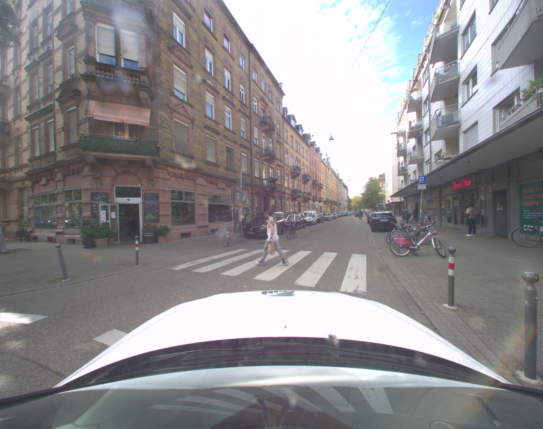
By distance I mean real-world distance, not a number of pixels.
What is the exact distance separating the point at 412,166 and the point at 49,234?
33240 millimetres

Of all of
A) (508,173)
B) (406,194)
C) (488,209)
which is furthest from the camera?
(406,194)

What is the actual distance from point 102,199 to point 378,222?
1756 centimetres

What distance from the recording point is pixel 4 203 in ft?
51.5

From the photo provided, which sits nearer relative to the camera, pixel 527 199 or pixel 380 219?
pixel 527 199

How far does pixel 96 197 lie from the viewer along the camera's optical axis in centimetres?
1036

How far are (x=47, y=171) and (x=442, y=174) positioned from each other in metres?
24.0

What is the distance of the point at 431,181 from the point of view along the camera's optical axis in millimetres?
15248

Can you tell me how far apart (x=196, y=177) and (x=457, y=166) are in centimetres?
1497

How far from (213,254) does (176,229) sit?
5436 mm

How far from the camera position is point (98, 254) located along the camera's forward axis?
8.20 metres

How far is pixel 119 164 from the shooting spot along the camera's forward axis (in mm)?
10790

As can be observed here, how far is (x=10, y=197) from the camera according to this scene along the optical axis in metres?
15.2

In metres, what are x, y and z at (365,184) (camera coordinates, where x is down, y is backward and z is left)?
(-9.22, -65.90, -29.09)

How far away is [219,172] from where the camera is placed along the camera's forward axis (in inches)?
648

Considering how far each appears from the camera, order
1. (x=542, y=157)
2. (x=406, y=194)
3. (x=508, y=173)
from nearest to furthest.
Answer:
1. (x=542, y=157)
2. (x=508, y=173)
3. (x=406, y=194)

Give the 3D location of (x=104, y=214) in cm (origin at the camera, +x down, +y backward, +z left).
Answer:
(5, -1020, 858)

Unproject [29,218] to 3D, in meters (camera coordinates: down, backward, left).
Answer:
(0.36, -13.71, 16.62)

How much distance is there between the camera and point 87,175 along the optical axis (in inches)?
408

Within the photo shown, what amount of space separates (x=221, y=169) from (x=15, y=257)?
38.2 feet

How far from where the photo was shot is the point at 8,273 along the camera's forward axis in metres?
5.87

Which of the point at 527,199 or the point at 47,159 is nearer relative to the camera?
the point at 527,199
